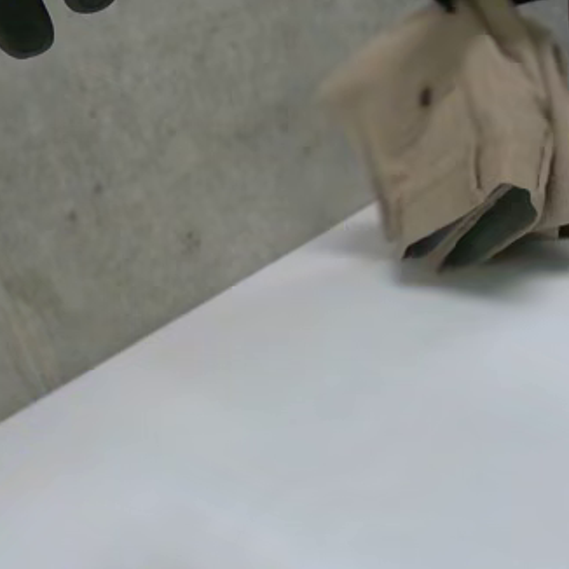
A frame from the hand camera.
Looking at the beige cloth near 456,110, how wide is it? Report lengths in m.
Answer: 0.169 m
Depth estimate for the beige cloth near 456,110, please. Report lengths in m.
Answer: 0.542 m
